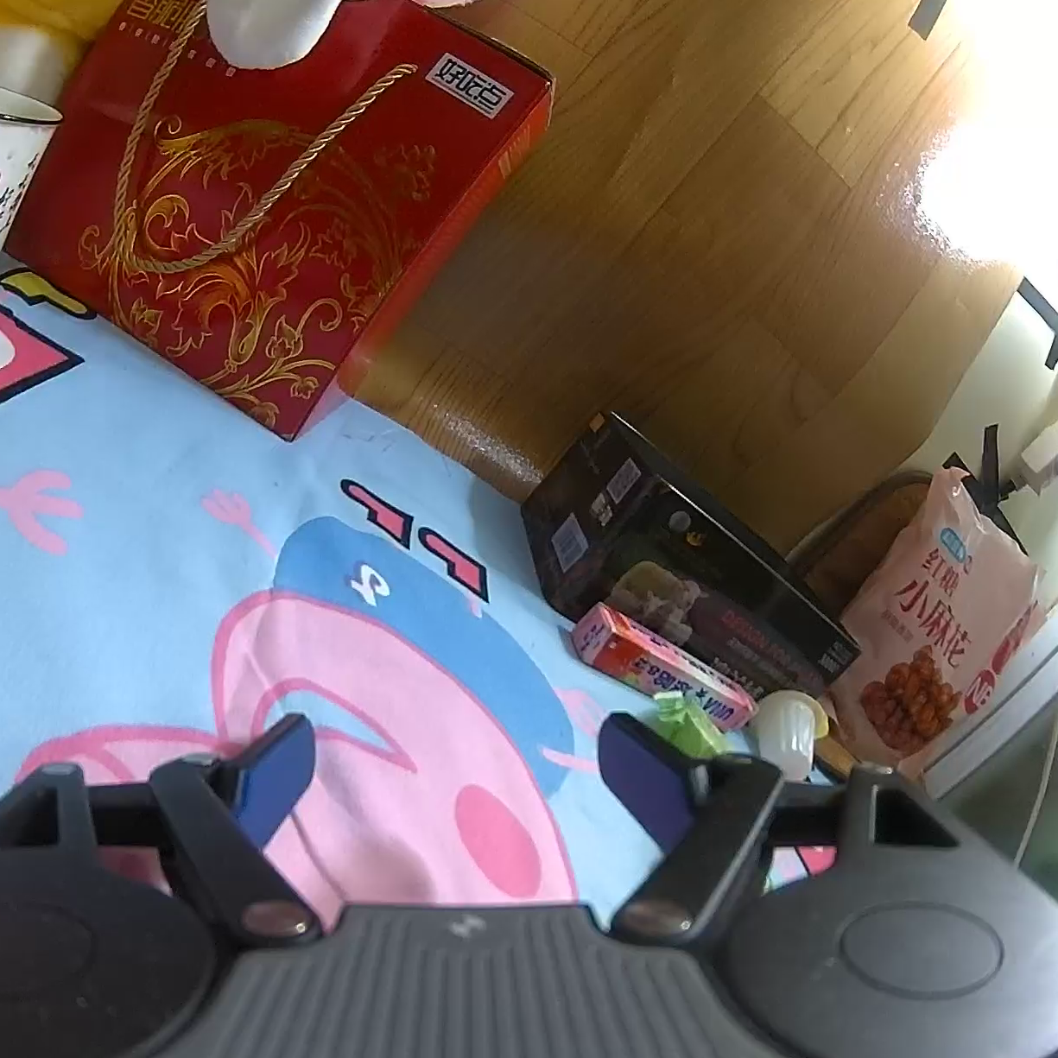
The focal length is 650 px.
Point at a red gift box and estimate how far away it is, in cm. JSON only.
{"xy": [277, 209], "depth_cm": 22.9}
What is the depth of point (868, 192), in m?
0.302
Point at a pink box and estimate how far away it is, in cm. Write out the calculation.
Pixel: (655, 668)
Edges: (648, 694), (676, 648)
Span in pixels = √((676 − 648)² + (694 − 648)²) = 54 px
Actual span ≈ 2.7 cm
Depth = focal length × actual span / span in pixels = 650 × 2.7 / 54 = 32.5 cm
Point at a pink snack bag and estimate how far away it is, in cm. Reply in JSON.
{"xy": [942, 615], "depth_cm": 41.3}
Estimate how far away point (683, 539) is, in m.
0.300
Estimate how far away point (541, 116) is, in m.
0.230
